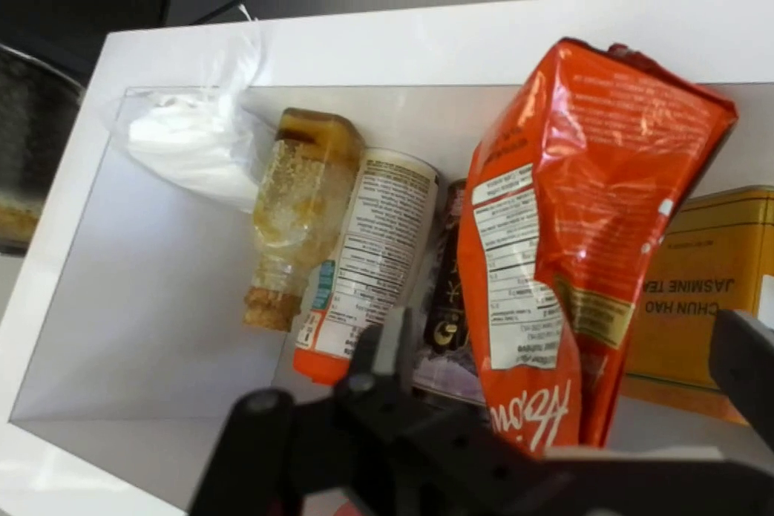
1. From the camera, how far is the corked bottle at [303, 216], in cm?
29.4 centimetres
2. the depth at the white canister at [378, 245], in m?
0.322 metres
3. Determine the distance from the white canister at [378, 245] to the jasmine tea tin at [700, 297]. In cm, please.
17.8 centimetres
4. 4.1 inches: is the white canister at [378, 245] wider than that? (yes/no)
No
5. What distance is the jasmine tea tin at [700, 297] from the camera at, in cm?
27.1 centimetres
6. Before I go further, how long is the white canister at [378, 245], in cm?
14.5 centimetres
